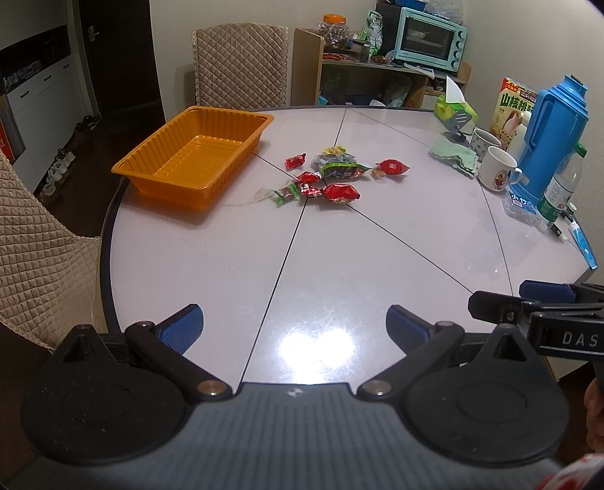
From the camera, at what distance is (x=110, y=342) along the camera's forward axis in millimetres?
76

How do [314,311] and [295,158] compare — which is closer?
[314,311]

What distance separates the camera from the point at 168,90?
127.3 cm

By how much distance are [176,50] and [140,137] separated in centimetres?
118.1

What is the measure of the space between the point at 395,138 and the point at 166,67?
48.91 inches

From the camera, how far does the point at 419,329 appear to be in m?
0.09

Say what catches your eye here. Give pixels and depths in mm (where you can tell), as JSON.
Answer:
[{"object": "green cloth", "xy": [453, 154], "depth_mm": 580}, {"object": "water bottle", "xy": [560, 192]}, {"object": "snack carton", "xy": [515, 109], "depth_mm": 575}, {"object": "tissue box", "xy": [453, 107], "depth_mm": 705}, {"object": "round white table", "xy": [377, 245], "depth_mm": 416}, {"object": "blue thermos", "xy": [551, 139]}]

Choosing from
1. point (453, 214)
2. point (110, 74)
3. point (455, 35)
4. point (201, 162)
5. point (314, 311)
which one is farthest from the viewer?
point (110, 74)

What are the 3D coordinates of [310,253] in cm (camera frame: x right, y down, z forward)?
(2.2, 2.2, 40.0)

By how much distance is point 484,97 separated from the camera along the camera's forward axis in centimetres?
110.1

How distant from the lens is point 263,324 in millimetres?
325

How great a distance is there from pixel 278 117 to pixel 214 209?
0.37 meters

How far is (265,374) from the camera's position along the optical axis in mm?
284

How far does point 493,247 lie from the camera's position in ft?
1.41

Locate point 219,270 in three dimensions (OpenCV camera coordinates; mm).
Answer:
(-102, 44, 372)

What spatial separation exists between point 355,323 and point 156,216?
0.35 metres

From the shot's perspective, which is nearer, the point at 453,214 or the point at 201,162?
the point at 453,214

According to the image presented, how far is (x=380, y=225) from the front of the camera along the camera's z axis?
0.45m
